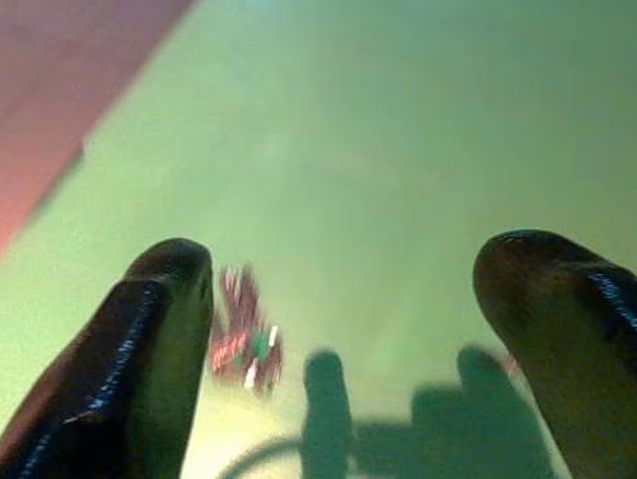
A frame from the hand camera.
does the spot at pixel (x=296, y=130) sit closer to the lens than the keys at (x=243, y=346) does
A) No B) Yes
A) No

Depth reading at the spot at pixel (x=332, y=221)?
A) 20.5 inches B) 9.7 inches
B) 9.7 inches

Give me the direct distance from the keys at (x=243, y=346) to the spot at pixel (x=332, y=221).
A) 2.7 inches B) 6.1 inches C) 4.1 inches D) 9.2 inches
A) 2.7 inches

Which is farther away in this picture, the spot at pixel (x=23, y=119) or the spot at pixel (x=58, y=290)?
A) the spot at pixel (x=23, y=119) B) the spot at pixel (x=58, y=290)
A) the spot at pixel (x=23, y=119)

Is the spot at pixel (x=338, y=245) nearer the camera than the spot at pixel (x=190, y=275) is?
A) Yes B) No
B) No

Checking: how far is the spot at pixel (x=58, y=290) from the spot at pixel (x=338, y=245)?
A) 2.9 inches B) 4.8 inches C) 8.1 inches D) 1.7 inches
B) 4.8 inches

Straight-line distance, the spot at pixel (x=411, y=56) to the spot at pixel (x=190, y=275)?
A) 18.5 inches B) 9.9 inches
B) 9.9 inches

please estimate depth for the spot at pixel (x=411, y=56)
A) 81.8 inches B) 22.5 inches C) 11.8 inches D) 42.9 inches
C) 11.8 inches

